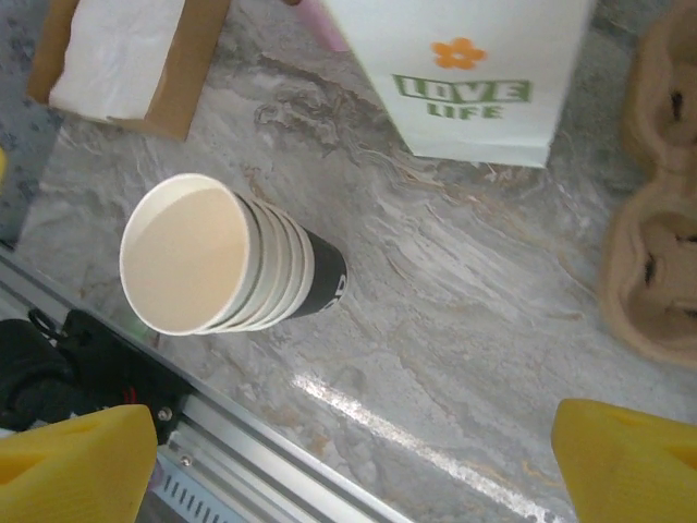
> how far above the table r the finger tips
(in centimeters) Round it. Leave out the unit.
26
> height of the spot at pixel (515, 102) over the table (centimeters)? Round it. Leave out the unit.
11
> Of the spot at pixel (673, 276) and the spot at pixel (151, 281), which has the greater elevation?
spot at pixel (151, 281)
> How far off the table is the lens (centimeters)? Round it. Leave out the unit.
35
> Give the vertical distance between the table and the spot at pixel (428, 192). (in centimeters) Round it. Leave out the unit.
0
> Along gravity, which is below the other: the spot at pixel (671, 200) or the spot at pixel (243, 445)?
spot at pixel (243, 445)
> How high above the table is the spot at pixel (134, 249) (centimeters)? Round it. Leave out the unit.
17
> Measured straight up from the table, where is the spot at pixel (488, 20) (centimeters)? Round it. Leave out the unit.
18
